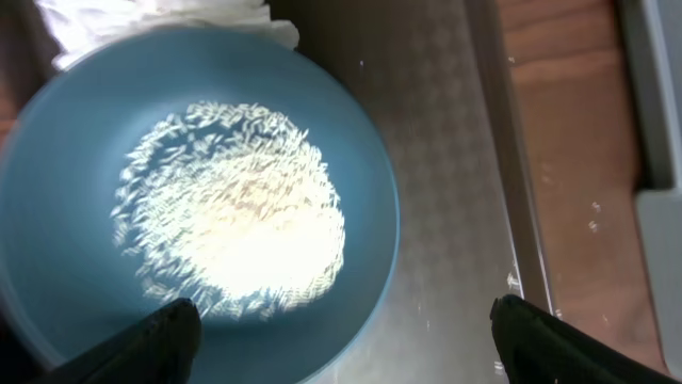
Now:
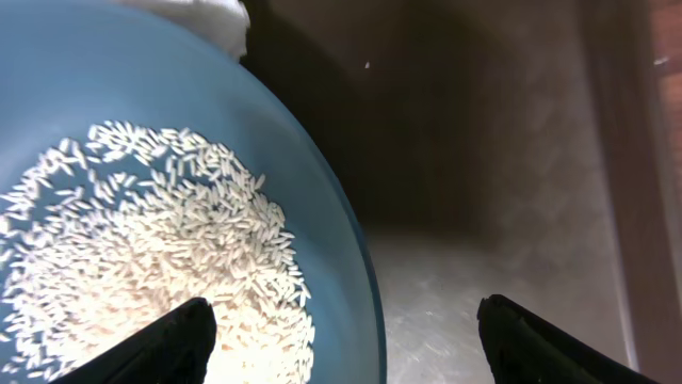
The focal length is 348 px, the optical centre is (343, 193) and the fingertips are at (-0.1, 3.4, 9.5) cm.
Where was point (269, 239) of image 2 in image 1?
[312, 168]
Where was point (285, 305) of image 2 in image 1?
[325, 206]
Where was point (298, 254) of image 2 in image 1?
[331, 173]
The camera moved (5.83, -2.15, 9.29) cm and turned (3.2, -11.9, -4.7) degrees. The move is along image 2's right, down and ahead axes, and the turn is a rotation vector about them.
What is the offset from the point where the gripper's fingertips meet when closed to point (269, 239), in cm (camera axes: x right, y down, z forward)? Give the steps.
Match in image 1: (312, 168)
Lens distortion: small
Corrected for the turn = (312, 168) rotated by (-3.2, 11.9, 4.7) degrees = (386, 188)
Disparity in x = 386 - 269 = 117 px
Pixels from centre = 386 - 343 = 43 px
Depth = (focal length * move right - pixels from centre * move ahead) / disparity = (348 * 5.83 - 43 * 9.29) / 117 = (2028.84 - 399.47) / 117 = 1629.37 / 117 = 13.9 cm
Right of the camera = (x - centre x) * depth / focal length = (269 - 343) * 13.9 / 348 = -3.0 cm
Down from the camera = (y - centre y) * depth / focal length = (239 - 193) * 13.9 / 348 = 1.8 cm
From the fingertips = (right, down, depth) - fingertips = (-3.0, 1.8, 13.9) - (-0.1, 3.4, 9.5) = (-2.9, -1.6, 4.4) cm
Between the fingers? no
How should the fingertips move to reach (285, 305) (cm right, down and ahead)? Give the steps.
Match in image 1: (325, 206)
Lens distortion: small
Corrected for the turn = (325, 206) rotated by (-3.2, 11.9, 4.7) degrees = (396, 227)
Disparity in x = 396 - 285 = 111 px
Pixels from centre = 396 - 343 = 53 px
Depth = (focal length * move right - pixels from centre * move ahead) / disparity = (348 * 5.83 - 53 * 9.29) / 111 = (2028.84 - 492.37) / 111 = 1536.47 / 111 = 13.8 cm
Right of the camera = (x - centre x) * depth / focal length = (285 - 343) * 13.8 / 348 = -2.3 cm
Down from the camera = (y - centre y) * depth / focal length = (305 - 193) * 13.8 / 348 = 4.4 cm
From the fingertips = (right, down, depth) - fingertips = (-2.3, 4.4, 13.8) - (-0.1, 3.4, 9.5) = (-2.2, 1.0, 4.3) cm
Between the fingers? no
